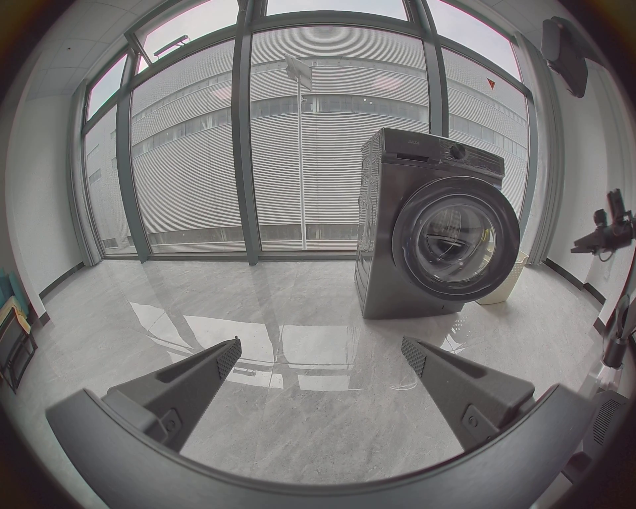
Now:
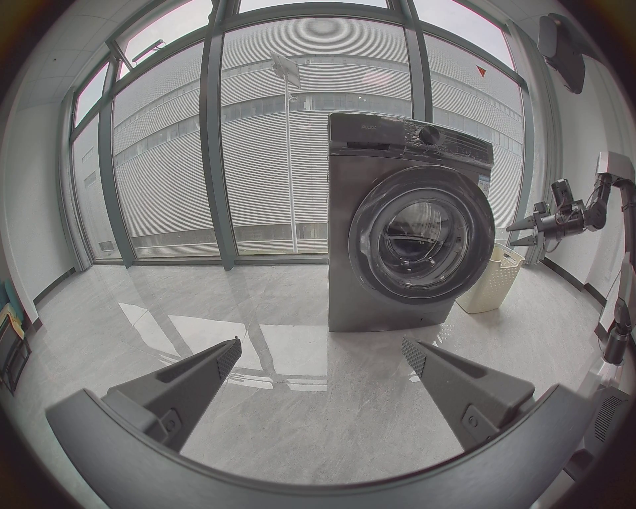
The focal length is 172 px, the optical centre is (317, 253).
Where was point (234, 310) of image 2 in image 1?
[267, 302]
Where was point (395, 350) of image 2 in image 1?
[422, 335]
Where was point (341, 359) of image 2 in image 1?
[377, 343]
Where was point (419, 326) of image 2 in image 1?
[440, 314]
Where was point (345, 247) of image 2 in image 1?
[389, 245]
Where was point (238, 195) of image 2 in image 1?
[265, 193]
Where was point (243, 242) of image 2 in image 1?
[268, 238]
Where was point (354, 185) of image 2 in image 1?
[400, 189]
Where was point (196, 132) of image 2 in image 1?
[225, 129]
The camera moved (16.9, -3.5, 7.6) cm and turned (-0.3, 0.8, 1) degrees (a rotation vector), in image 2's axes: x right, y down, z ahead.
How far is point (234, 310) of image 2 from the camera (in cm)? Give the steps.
Match in image 1: (267, 302)
Lens distortion: too large to triangulate
Depth: about 88.7 cm
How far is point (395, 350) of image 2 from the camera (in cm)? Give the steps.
Match in image 1: (422, 335)
Lens distortion: too large to triangulate
Depth: about 63.8 cm
